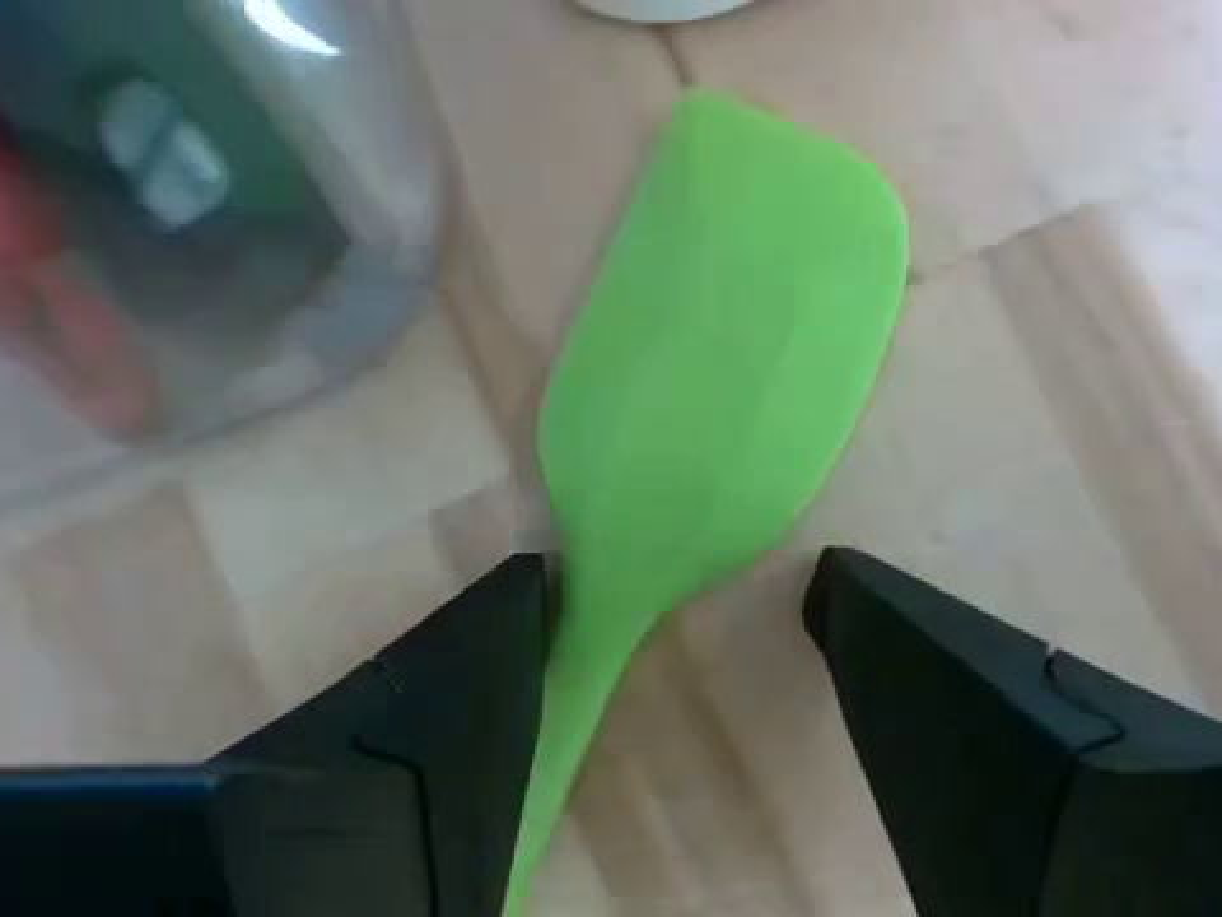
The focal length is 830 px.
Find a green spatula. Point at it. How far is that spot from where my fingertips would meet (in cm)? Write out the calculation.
Where the fingertips would meet: pixel (708, 592), depth ≈ 10.9 cm
Green spatula: pixel (729, 340), depth ≈ 9.9 cm
Forward = object depth - fingertip depth = 9.9 - 10.9 = -1.0 cm
Right of the fingertips ≈ 0.2 cm
Down from the fingertips ≈ -3.2 cm
Total distance = √(forward² + right² + down²) = √((-1.0)² + 0.2² + (-3.2)²) = 3.4 cm
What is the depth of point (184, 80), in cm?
9.6
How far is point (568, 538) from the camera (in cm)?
9.3
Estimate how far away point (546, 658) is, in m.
0.100
